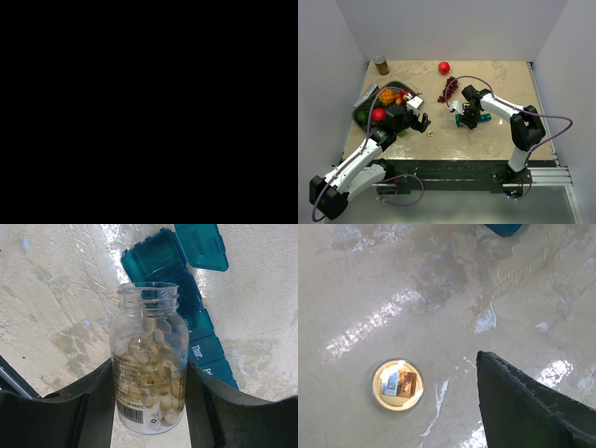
camera-to-small gold cap at column 397, row 384 distance:
0.29 metres.
the surface at column 478, row 297 observed depth:
0.34 metres.
the surface at column 513, row 420 depth from viewpoint:
0.11 metres.
estimated depth of the surface at column 407, row 277:
0.32 metres.
the surface at column 357, row 259 observed depth:
0.32 metres.
